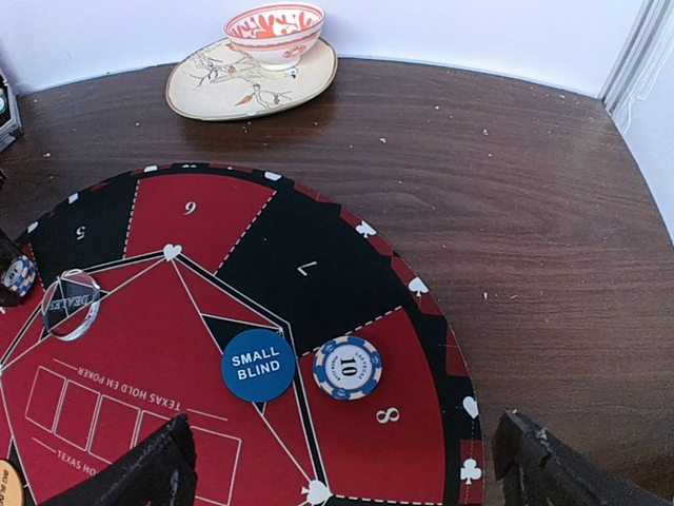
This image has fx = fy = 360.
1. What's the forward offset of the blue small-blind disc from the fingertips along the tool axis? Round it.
4 inches.
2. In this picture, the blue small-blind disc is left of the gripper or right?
Left.
